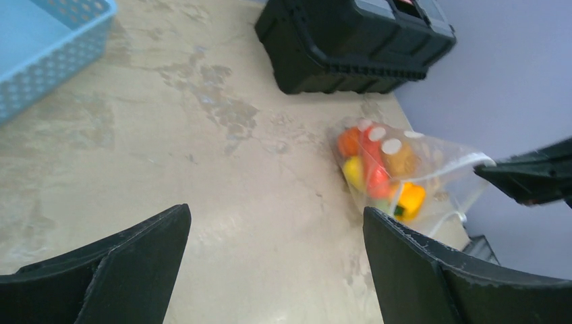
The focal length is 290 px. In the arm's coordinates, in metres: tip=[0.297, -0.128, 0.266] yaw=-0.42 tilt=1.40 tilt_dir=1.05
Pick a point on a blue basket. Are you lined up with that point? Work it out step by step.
Blue basket: at (54, 30)
Going straight down, the gripper lands at: (164, 279)
Error right in the image ≈ -0.200 m
Error up in the image ≈ 0.280 m
Image right, in the arm's axes = (cos(yaw), sin(yaw)) = (cos(-0.42), sin(-0.42)) = (0.913, -0.408)
Image up, in the arm's axes = (-sin(yaw), cos(yaw)) = (0.408, 0.913)
Move = error right × image right + error up × image up = -0.200 × (0.913, -0.408) + 0.280 × (0.408, 0.913) = (-0.068, 0.337) m
Target = tip + move = (0.297, -0.128) + (-0.068, 0.337) = (0.229, 0.209) m
Distance to move = √((-0.068)² + 0.337²) = 0.344 m
Lined up (within 0.02 m)? 0.344 ≥ 0.02, so no
